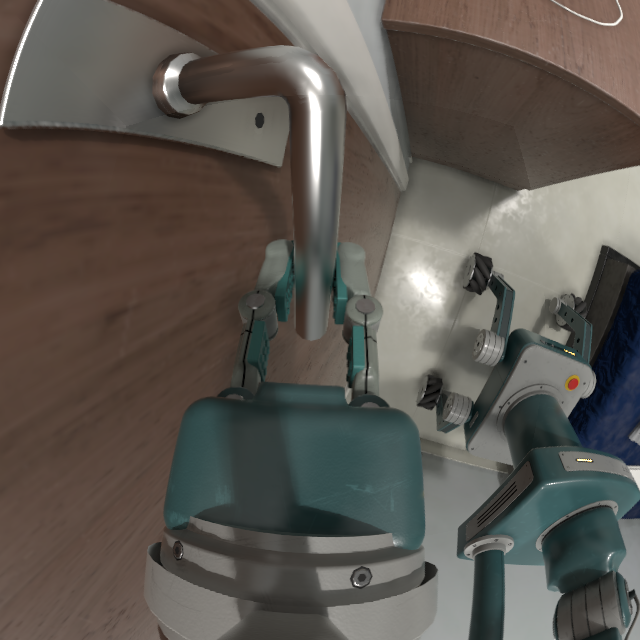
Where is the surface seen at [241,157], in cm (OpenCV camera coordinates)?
(-3.8, -7.9, 12.1)

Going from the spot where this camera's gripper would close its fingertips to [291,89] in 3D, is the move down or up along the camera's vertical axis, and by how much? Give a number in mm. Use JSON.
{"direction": "up", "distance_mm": 37}

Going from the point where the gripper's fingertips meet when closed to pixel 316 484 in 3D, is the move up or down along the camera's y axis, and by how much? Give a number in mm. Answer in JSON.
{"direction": "down", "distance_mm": 52}

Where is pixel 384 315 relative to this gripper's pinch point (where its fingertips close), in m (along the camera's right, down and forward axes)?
(0.260, 0.002, 1.007)

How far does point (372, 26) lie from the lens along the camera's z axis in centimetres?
18.0

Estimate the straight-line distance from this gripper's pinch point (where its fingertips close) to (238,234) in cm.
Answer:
5.8

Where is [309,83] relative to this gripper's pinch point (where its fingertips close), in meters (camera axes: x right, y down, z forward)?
(0.000, -0.037, -0.065)

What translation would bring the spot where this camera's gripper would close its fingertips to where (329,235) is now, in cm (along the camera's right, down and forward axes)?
(0.5, -0.6, -3.1)

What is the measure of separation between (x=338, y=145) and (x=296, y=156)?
0.47 inches

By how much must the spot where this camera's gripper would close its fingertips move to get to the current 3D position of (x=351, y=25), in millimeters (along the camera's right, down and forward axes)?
(25, -194, 10)

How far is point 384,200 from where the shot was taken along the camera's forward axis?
2.011 feet

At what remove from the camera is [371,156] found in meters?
0.370

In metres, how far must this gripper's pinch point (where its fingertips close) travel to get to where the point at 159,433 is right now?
0.116

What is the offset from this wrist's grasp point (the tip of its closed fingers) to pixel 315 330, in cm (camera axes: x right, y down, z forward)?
(0.0, 2.5, 1.7)

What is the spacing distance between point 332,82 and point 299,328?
105 mm

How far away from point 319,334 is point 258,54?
11.9 cm

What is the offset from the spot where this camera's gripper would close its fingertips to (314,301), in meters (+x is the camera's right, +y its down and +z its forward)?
(0.000, 0.013, -0.005)

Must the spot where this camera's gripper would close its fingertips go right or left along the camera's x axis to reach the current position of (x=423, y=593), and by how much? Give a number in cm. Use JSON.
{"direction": "right", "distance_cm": 2.1}

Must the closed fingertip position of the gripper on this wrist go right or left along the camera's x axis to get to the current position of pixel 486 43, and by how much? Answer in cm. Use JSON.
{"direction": "right", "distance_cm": 18.0}

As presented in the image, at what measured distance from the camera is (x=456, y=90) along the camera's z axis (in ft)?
1.032
